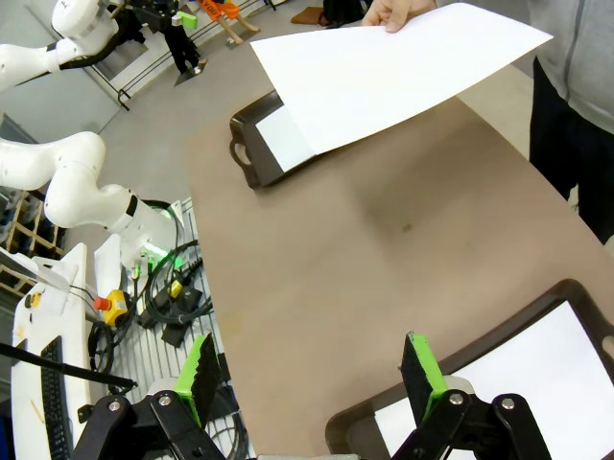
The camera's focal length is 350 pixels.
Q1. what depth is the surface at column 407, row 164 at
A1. approx. 57.5 centimeters

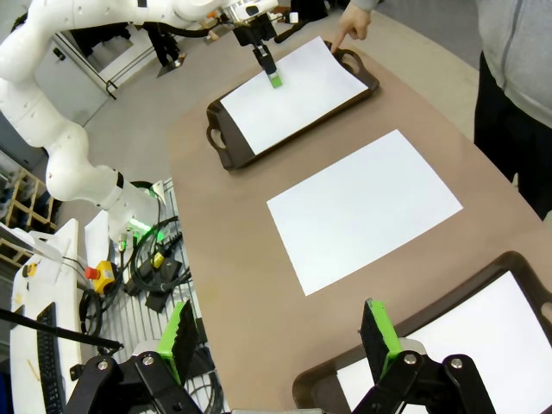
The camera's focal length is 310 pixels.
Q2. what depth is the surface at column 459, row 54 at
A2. approx. 168.7 centimeters

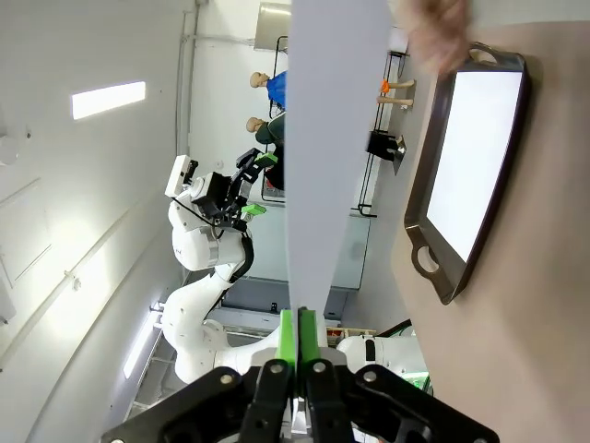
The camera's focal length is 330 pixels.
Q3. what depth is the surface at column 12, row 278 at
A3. approx. 158.9 centimeters

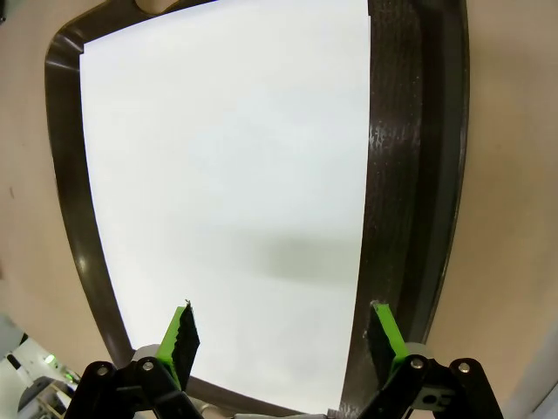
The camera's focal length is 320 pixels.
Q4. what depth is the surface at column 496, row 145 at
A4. approx. 13.2 centimeters

